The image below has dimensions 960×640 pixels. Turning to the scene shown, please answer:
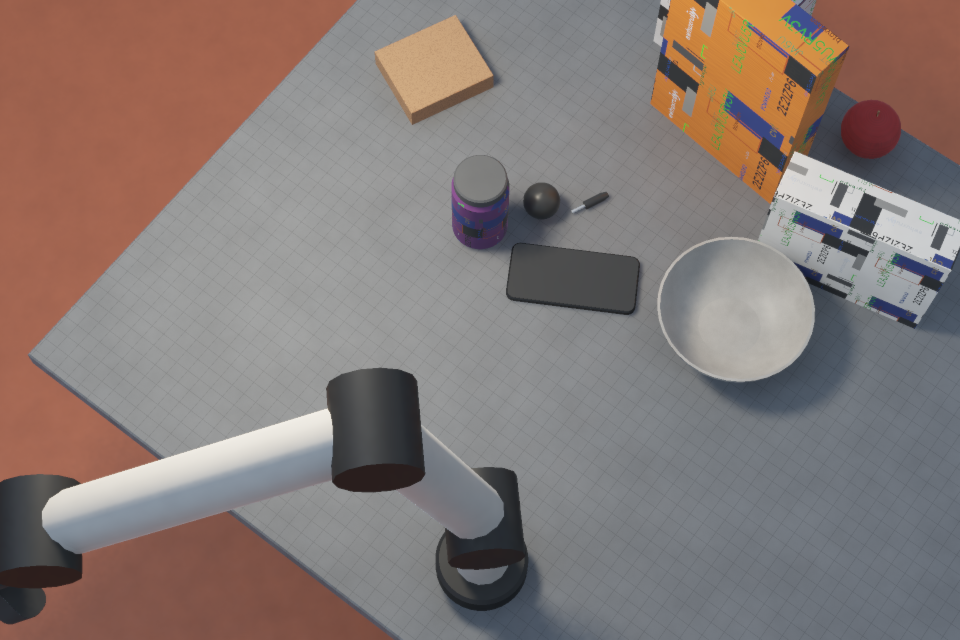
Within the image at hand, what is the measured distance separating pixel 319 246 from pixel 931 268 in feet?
2.232

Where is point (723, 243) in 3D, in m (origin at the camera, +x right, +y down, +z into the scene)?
(0.272, -0.086, 1.896)

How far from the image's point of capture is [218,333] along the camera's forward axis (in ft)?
6.248

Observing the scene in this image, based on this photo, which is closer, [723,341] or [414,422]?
[414,422]

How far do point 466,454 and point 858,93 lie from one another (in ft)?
4.663

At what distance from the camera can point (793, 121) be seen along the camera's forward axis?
180.3 centimetres

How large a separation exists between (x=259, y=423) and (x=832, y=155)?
0.738 m

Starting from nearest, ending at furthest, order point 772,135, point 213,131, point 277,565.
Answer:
point 772,135, point 277,565, point 213,131

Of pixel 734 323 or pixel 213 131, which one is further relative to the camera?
pixel 213 131

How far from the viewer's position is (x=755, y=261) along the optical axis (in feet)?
6.259

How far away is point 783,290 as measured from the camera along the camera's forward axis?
6.237 feet

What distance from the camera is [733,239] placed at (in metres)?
1.892

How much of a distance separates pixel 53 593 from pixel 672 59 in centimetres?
133.7

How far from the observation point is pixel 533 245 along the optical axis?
194.0 centimetres

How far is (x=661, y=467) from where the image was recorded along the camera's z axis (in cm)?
184.6

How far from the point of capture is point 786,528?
1.820 metres

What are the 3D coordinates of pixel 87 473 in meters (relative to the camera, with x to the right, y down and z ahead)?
(-0.624, 0.244, 2.695)
